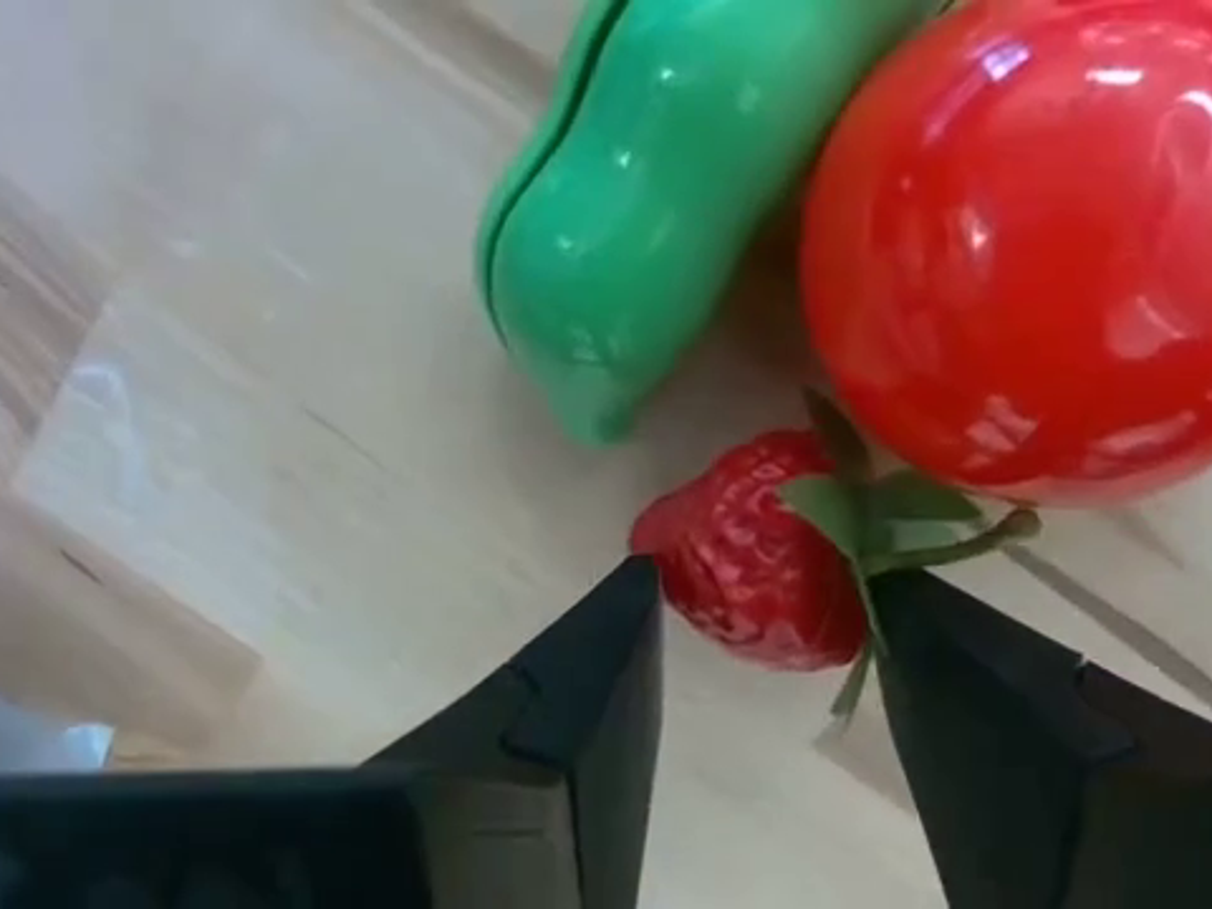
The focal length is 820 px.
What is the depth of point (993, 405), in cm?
8.2
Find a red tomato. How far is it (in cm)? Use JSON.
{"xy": [1069, 241], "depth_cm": 7.5}
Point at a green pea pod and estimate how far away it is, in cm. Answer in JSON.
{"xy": [662, 188], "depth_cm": 8.8}
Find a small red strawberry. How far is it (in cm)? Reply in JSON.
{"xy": [753, 579], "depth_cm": 10.6}
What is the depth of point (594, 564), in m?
0.128
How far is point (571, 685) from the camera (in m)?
0.069
